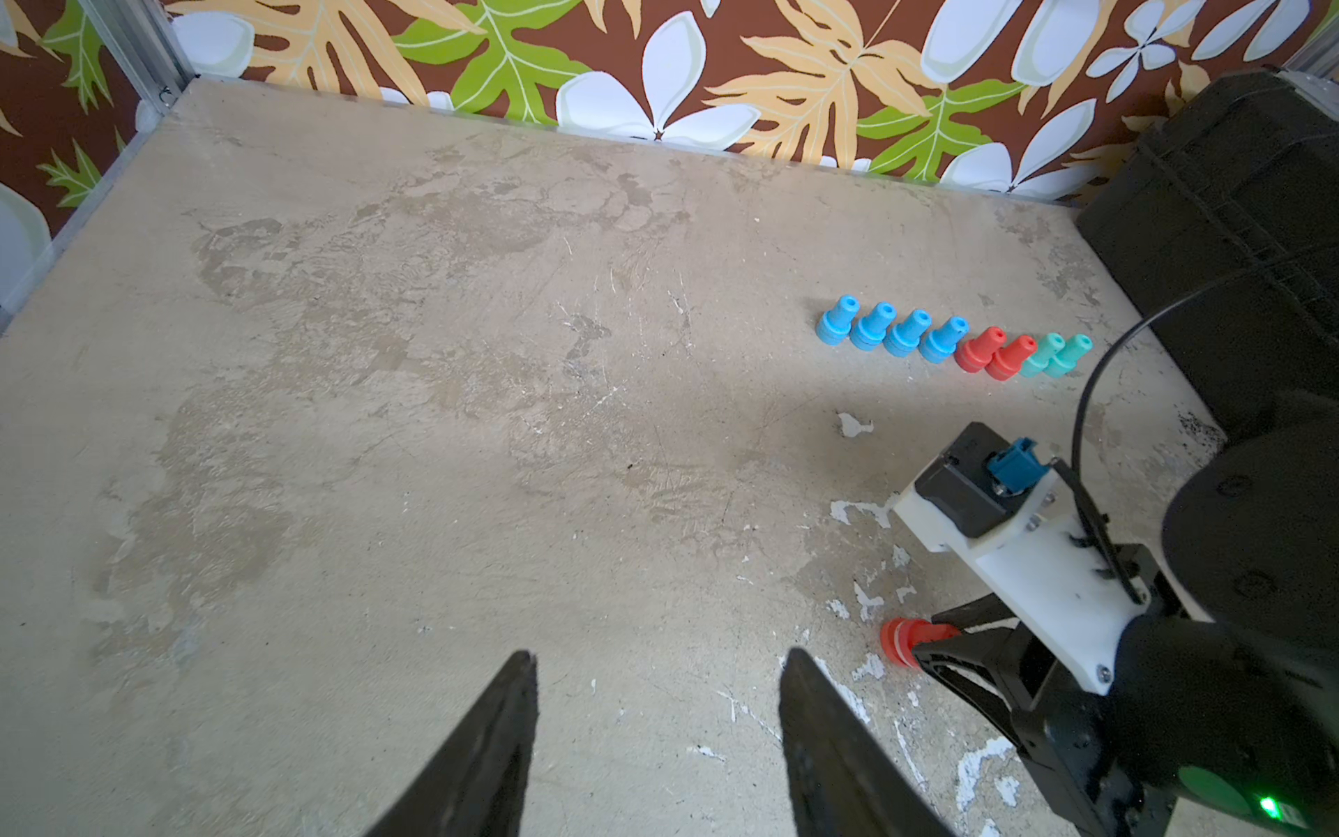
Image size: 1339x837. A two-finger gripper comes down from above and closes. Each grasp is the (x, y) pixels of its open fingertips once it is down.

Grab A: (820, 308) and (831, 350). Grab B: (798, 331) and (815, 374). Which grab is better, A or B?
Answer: A

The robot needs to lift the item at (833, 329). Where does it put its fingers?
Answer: [[829, 302], [831, 356]]

